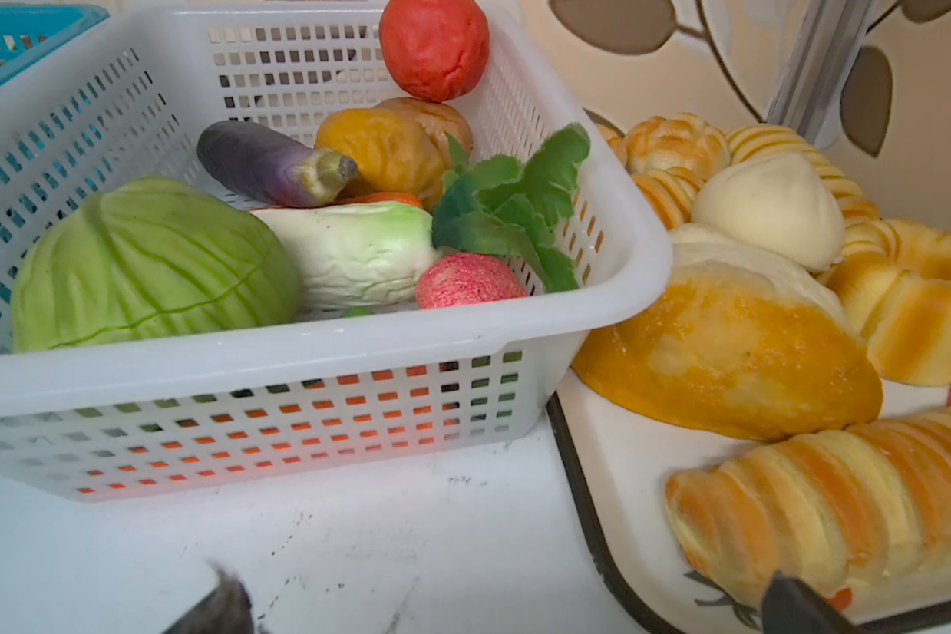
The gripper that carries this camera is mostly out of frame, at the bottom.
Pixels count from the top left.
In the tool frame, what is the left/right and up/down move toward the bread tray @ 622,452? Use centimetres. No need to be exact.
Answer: It's 5 cm to the right and 7 cm down in the gripper's frame.
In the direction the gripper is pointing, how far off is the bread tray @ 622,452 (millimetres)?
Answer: That'd be 116 mm.
